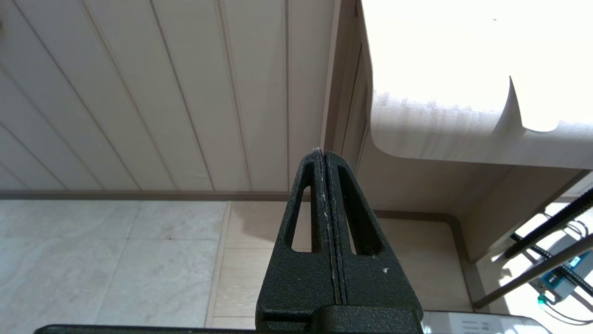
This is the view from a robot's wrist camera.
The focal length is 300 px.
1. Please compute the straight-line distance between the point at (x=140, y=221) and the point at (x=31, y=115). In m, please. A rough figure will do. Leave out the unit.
0.52
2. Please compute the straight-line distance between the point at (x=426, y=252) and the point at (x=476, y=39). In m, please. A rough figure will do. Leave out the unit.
1.02
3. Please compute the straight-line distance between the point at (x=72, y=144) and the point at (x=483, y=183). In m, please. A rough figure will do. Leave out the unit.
1.36
